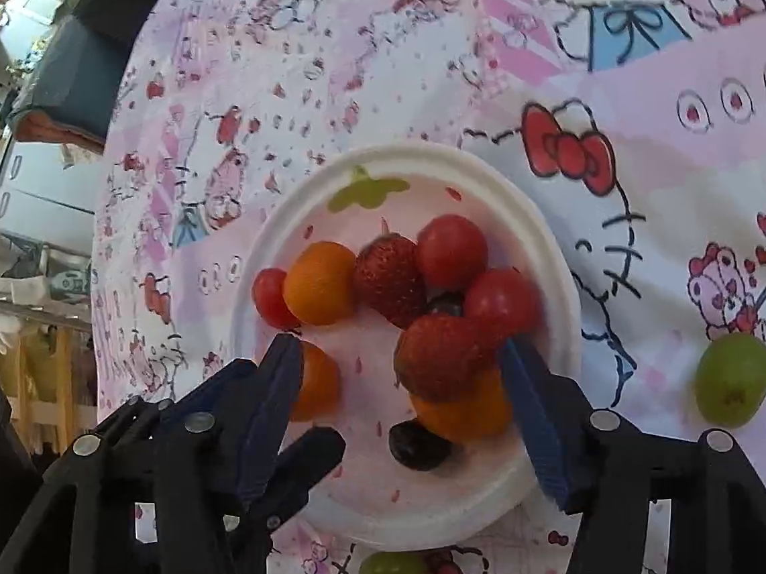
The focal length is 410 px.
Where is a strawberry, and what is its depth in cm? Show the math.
Location: (441, 354)
Endpoints: (395, 348), (490, 368)
Size in pixels = √((490 − 395)² + (368 − 348)²) = 97 px
Real size ≈ 3.5 cm
Depth = focal length × real size ÷ size in pixels = 410 × 3.5 ÷ 97 = 14.8 cm
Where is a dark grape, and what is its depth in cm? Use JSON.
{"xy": [418, 446], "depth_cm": 16.4}
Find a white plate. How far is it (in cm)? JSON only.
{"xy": [542, 233], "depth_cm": 14.9}
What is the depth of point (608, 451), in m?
0.064
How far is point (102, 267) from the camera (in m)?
0.362
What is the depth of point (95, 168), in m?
2.085
